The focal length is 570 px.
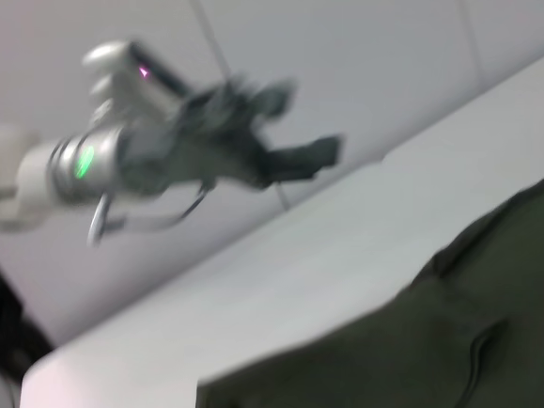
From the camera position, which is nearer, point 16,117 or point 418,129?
point 16,117

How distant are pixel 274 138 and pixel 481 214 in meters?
0.335

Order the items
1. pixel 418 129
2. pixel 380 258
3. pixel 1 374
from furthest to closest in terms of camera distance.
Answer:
pixel 1 374 > pixel 418 129 > pixel 380 258

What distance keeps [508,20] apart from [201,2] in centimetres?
50.0

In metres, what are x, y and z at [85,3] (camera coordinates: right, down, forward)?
(-0.224, -0.240, 0.691)

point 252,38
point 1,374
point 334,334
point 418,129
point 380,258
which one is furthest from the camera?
point 1,374

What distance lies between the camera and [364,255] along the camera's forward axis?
2.139 ft

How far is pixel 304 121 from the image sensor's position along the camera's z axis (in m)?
0.847

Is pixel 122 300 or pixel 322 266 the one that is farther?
pixel 122 300

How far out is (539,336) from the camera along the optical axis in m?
0.429

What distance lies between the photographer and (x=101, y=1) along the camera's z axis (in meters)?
0.697

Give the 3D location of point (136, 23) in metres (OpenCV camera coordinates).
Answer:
(-0.169, -0.225, 0.719)

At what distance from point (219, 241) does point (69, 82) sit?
0.305 metres

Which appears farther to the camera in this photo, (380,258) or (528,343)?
(380,258)

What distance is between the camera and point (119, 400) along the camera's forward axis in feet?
2.036

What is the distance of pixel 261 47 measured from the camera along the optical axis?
790 mm

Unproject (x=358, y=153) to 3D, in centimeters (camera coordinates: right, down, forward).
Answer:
(13.7, -7.9, 89.6)

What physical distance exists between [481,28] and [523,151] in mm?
299

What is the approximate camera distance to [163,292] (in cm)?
80.3

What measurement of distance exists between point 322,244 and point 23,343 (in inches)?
50.00

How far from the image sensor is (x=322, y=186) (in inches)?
35.03

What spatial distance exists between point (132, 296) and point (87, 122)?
261 millimetres

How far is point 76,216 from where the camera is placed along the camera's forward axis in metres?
0.772
